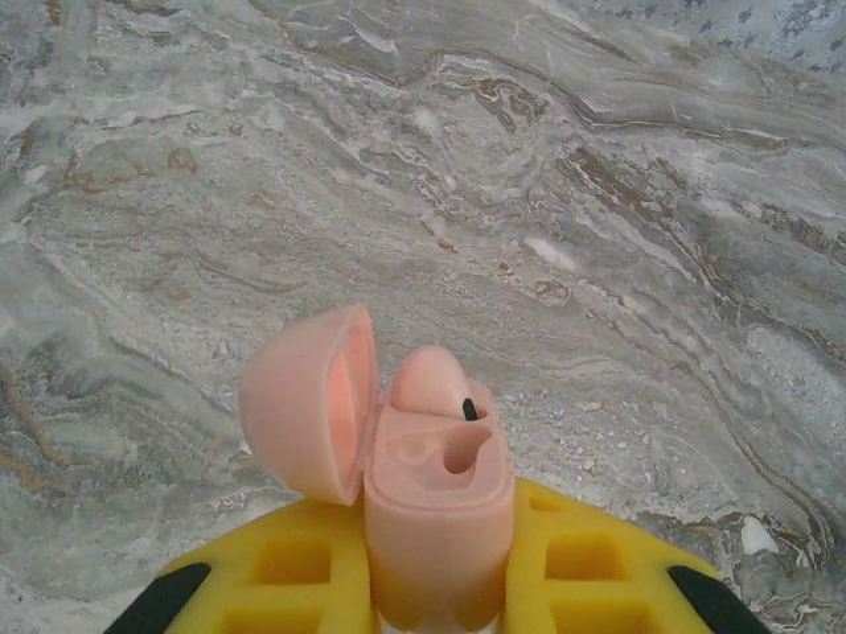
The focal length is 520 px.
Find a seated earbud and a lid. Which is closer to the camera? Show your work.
Seated earbud: at (430, 383), depth ≈ 8.5 cm
Lid: at (309, 383), depth ≈ 6.4 cm
Comparison: 6.4 < 8.5
Closer to the camera: lid
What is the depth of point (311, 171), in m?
0.275
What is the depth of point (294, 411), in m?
0.063
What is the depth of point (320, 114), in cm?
29.4
